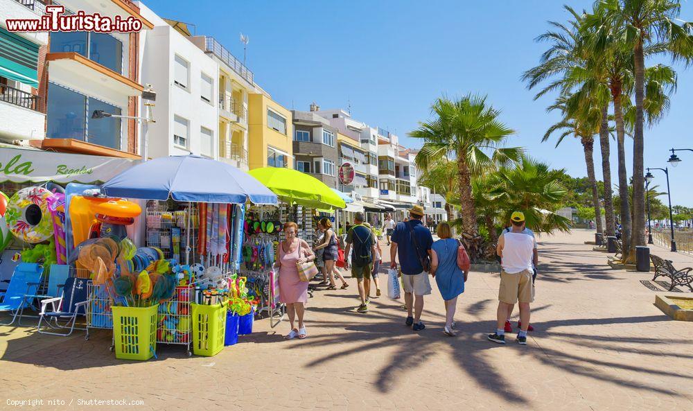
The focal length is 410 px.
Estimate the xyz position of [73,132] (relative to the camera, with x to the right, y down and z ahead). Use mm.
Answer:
(-9966, -2653, 14820)

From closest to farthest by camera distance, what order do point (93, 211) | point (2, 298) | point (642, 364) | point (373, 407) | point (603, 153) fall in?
point (373, 407), point (642, 364), point (93, 211), point (2, 298), point (603, 153)

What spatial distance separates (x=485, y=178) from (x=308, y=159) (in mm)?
25002

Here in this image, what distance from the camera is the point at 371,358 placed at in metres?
5.04

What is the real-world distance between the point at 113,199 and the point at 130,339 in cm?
224

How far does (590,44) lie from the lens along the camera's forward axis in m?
13.5

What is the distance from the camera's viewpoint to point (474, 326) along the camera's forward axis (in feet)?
21.7

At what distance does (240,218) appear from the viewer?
656 centimetres

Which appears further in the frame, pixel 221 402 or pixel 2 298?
pixel 2 298

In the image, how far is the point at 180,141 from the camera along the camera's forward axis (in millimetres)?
20406

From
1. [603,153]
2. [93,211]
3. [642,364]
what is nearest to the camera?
[642,364]

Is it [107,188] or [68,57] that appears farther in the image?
[68,57]

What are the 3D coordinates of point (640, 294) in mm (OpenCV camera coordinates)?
(6671, 2027, 9219)

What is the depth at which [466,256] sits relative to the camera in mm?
5844

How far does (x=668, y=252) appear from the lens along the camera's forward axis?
21.6m

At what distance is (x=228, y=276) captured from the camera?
5.99 metres

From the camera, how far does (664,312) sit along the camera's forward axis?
745cm

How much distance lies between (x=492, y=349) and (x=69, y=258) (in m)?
6.51

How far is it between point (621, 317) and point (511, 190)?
25.4ft

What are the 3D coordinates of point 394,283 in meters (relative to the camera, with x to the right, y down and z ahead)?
(0.84, 1.36, 7.07)

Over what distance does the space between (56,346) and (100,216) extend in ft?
6.05

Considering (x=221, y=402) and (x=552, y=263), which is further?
(x=552, y=263)

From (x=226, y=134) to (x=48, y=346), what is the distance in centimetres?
2116
